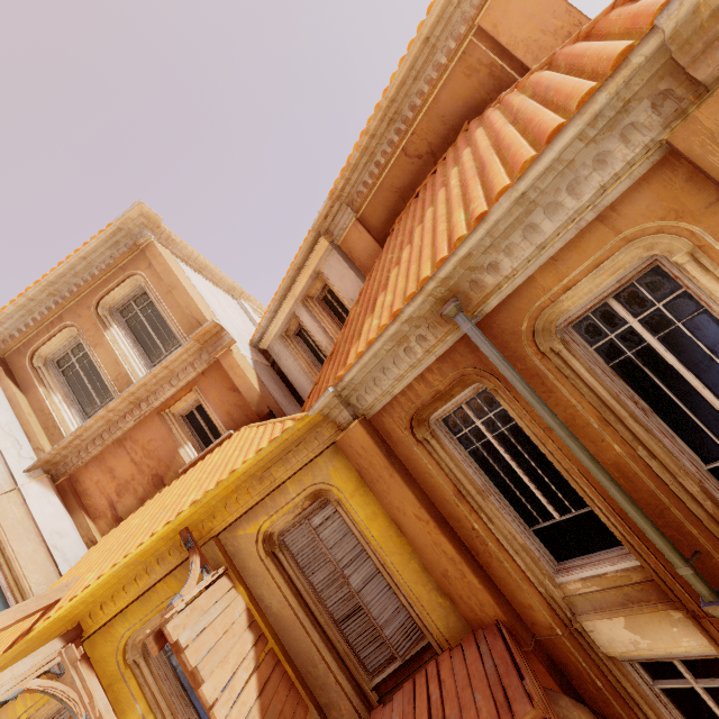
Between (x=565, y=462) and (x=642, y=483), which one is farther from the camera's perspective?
(x=565, y=462)

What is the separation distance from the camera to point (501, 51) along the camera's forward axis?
19.4 feet

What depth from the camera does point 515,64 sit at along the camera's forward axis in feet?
19.2

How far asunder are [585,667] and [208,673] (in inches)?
189

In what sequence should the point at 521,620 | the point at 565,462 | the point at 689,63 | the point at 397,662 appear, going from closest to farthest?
the point at 689,63 < the point at 565,462 < the point at 521,620 < the point at 397,662

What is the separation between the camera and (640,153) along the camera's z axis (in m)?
3.03

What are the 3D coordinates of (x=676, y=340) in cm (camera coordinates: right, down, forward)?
(318, -19, 361)

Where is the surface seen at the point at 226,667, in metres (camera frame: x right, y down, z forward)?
(-1.73, 4.00, 4.66)

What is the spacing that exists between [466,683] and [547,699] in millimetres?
930

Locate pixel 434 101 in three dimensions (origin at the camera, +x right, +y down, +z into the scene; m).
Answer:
(1.40, -4.85, 6.76)

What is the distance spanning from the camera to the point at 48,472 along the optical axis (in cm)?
895

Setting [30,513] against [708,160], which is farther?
[30,513]

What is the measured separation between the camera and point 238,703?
447 cm

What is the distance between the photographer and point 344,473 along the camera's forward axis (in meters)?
6.05

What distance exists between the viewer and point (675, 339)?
11.8 feet

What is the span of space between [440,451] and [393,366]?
1.46 metres

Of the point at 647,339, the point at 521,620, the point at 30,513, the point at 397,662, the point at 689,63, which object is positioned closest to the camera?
the point at 689,63

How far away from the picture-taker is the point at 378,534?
5.83 metres

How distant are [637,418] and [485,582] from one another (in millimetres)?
3095

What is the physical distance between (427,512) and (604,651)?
8.91 ft

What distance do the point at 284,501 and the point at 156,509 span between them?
2.98 m

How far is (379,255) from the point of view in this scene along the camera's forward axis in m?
7.63

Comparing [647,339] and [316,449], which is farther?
[316,449]
